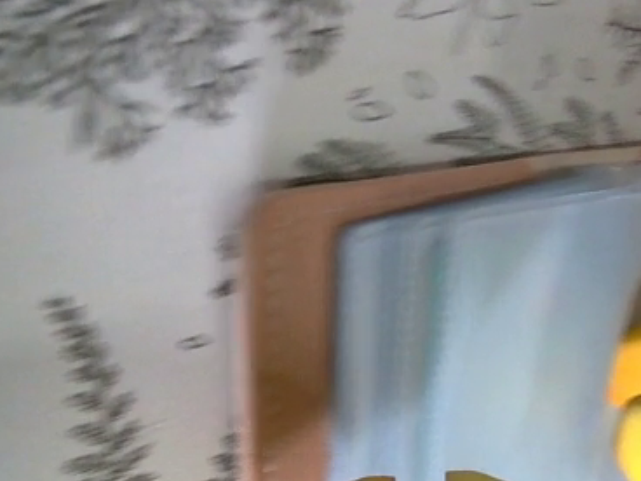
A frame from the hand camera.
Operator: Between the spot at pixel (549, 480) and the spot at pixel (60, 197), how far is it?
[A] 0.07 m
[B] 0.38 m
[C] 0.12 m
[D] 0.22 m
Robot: C
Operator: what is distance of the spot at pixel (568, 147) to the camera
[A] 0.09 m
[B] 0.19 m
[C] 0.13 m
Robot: C
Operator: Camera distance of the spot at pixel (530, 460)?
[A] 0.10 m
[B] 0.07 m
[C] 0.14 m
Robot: C
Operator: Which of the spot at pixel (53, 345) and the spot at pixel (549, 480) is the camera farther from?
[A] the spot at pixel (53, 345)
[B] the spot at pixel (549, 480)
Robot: B
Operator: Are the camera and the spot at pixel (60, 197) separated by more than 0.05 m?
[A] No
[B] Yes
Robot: B
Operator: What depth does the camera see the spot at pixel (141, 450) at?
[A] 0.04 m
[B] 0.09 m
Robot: B
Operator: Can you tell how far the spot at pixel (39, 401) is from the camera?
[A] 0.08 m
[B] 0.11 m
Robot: A
